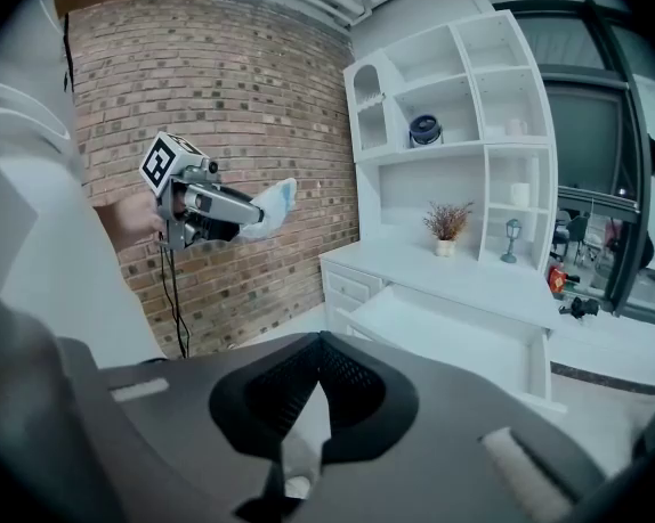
Camera-wise, the spot at pixel (395,203) or the drawer at (459,335), which is closer?
the drawer at (459,335)
Give the depth of the spot at pixel (421,289) relative to the camera.
approx. 55.7 centimeters
Give the depth of the spot at pixel (382,335) relative to the camera.
approx. 39.3 centimeters
distance camera the spot at pixel (331,283)
approx. 92.7 centimeters
I'm wondering how far the spot at pixel (421,289) is from the drawer at (459,335).
approx. 19.7 centimeters
Depth of the spot at pixel (451,341) from the viewer?
approx. 45.0 centimeters
Now find how far the spot at pixel (395,203) is from the spot at pixel (331,283).
approx. 71.9 centimeters
